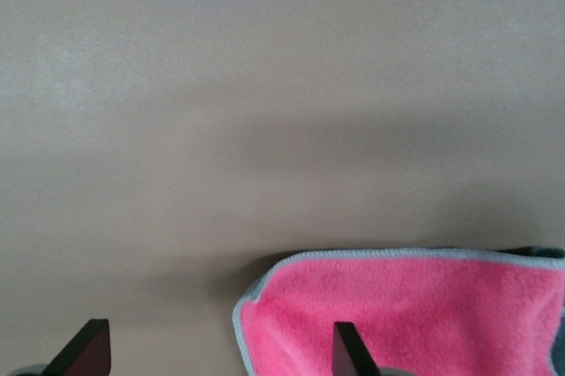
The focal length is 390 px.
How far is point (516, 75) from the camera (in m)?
0.209
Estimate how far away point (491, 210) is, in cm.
22.6
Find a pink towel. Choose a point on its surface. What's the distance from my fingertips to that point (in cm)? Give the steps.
Where the fingertips would meet: at (225, 330), depth ~ 16.4 cm
Pink towel: at (464, 318), depth ~ 22.7 cm
Ahead = object depth - fingertip depth = 22.7 - 16.4 = 6.3 cm
Right of the fingertips ~ 13.5 cm
Down from the fingertips ~ 1.6 cm
Distance = sqrt(ahead**2 + right**2 + down**2) = sqrt(6.3**2 + 13.5**2 + 1.6**2) = 15.0 cm
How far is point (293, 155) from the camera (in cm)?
22.1
